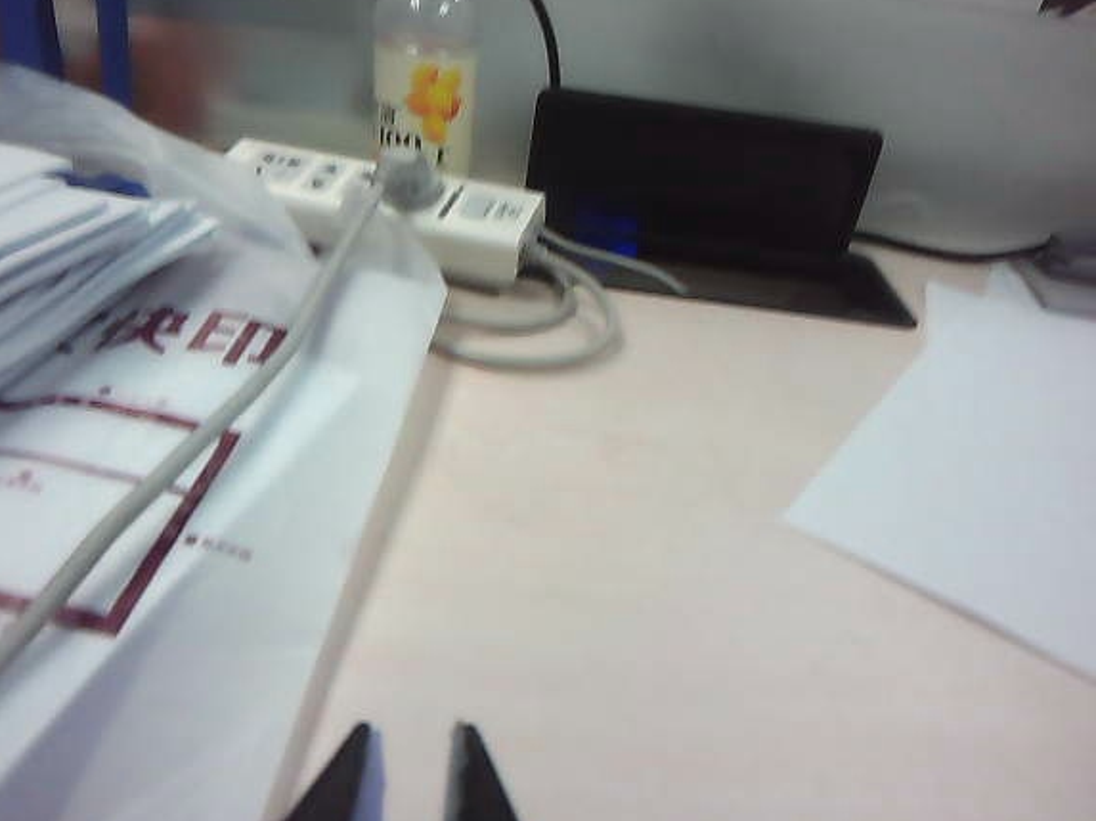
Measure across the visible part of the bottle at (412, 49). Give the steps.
Physical size ~ 5.9 cm
Edge pixels: (375, 49), (475, 49)
Size in pixels = 475 - 375 = 100 px
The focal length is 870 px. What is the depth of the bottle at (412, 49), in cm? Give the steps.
Distance from the camera = focal length * physical size / size in pixels = 870 * 5.9 / 100 = 51.3 cm
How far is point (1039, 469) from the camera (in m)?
0.407
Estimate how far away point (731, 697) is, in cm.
27.8
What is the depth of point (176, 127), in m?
0.646
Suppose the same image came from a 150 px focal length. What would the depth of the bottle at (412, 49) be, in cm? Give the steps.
Distance from the camera = focal length * physical size / size in pixels = 150 * 5.9 / 100 = 8.8 cm
